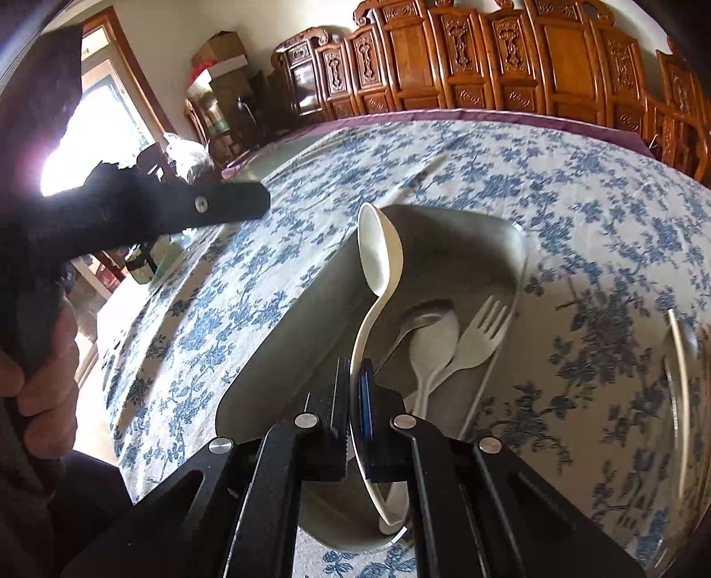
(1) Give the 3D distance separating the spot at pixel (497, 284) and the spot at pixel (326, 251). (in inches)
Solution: approx. 6.8in
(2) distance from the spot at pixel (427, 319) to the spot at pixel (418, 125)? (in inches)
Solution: approx. 20.0in
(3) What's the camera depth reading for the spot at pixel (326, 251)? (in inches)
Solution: approx. 11.2in
